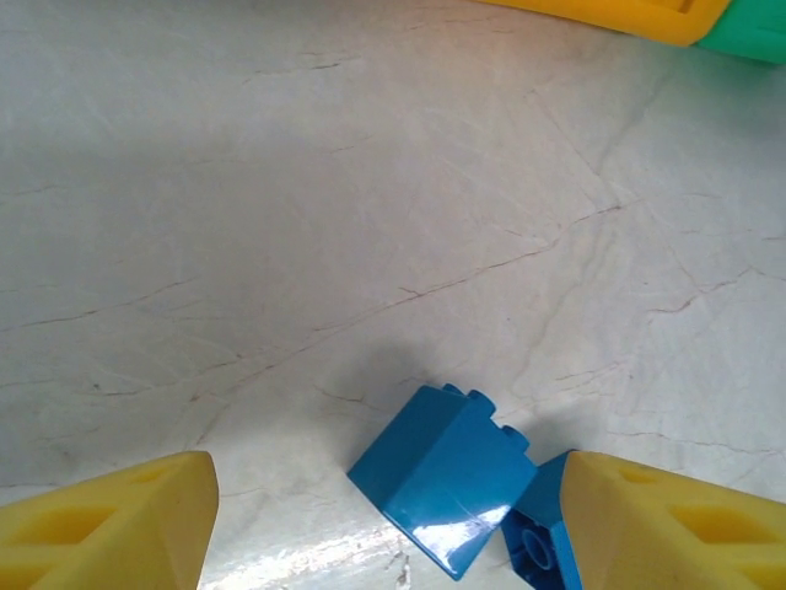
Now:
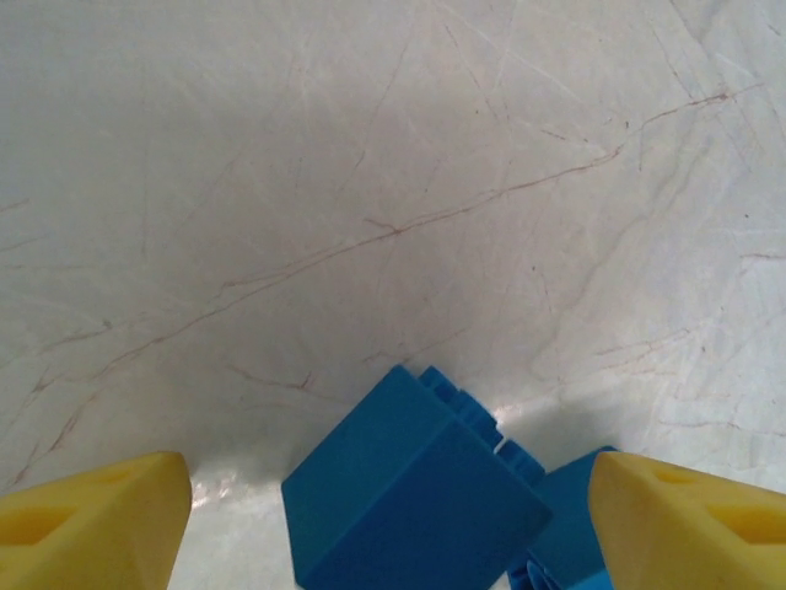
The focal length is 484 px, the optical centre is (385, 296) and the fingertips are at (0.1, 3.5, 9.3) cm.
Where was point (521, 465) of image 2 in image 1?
[514, 438]
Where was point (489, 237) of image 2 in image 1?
[478, 299]
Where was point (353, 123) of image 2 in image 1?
[390, 228]
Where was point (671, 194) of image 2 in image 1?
[593, 270]
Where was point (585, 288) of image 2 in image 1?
[544, 333]
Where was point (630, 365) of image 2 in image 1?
[581, 388]
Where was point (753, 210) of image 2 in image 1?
[649, 279]
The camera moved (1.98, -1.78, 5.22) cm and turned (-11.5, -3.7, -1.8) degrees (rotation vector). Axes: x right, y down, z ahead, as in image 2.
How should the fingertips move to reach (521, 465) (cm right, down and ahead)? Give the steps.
In image 1: (514, 438)
Lens distortion: small
Corrected for the turn = (514, 438) rotated by (11.5, 3.7, 1.8) degrees = (540, 343)
Parallax in y = 343 - 465 = -122 px
Pixels from centre = 343 - 296 = 47 px
Depth = (focal length * move down - pixels from centre * move ahead) / parallax = (484 * (-1.78) - 47 * 5.22) / (-122) = (-861.52 - 245.34) / (-122) = -1106.86 / (-122) = 9.1 cm
Right of the camera = (x - centre x) * depth / focal length = (521 - 385) * 9.1 / 484 = 2.6 cm
Down from the camera = (y - centre y) * depth / focal length = (465 - 296) * 9.1 / 484 = 3.2 cm
From the fingertips = (right, down, depth) - fingertips = (2.6, 3.2, 9.1) - (0.1, 3.5, 9.3) = (2.5, -0.3, -0.2) cm
Would closing now pinch that exact spot? maybe
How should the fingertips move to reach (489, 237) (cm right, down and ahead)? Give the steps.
In image 1: (478, 299)
Lens distortion: small
Corrected for the turn = (478, 299) rotated by (11.5, 3.7, 1.8) degrees = (514, 203)
Parallax in y = 203 - 237 = -34 px
Pixels from centre = 203 - 296 = -93 px
Depth = (focal length * move down - pixels from centre * move ahead) / parallax = (484 * (-1.78) - (-93) * 5.22) / (-34) = (-861.52 - (-485.46)) / (-34) = -376.06 / (-34) = 11.1 cm
Right of the camera = (x - centre x) * depth / focal length = (489 - 385) * 11.1 / 484 = 2.4 cm
Down from the camera = (y - centre y) * depth / focal length = (237 - 296) * 11.1 / 484 = -1.4 cm
From the fingertips = (right, down, depth) - fingertips = (2.4, -1.4, 11.1) - (0.1, 3.5, 9.3) = (2.3, -4.9, 1.8) cm
Would closing now pinch that exact spot? no
